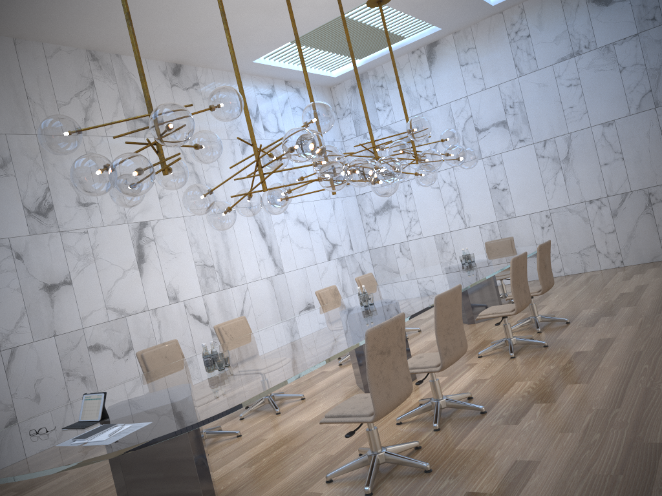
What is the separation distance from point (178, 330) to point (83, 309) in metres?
1.49

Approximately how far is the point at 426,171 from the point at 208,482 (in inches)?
173

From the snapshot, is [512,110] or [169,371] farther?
[512,110]

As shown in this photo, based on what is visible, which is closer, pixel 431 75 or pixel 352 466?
pixel 352 466

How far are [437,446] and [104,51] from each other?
7.17 meters

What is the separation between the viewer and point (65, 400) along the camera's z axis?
685 cm

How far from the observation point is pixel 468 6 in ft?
32.4

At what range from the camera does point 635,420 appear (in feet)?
12.0

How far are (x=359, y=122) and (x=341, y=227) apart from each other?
7.81 feet

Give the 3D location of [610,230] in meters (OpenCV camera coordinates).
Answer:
(4.88, -0.30, 10.01)

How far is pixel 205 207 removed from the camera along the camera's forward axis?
5017mm

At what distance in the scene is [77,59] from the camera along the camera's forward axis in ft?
25.7

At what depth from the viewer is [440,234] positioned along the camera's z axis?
11.8 meters

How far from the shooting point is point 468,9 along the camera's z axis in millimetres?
9999

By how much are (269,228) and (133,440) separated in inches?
301

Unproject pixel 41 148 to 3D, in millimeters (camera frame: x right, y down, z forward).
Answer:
(-3641, -1246, 7200)

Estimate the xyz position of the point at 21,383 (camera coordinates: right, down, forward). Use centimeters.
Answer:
(-351, 153, 649)

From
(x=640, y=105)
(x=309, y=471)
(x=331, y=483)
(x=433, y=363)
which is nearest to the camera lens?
(x=331, y=483)

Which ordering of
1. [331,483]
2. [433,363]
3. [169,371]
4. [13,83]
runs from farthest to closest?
[13,83] > [169,371] > [433,363] > [331,483]

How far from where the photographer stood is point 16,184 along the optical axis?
6.87m

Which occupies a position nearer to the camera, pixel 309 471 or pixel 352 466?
pixel 352 466

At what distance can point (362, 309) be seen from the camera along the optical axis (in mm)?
5856

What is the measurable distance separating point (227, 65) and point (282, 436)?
7.00m
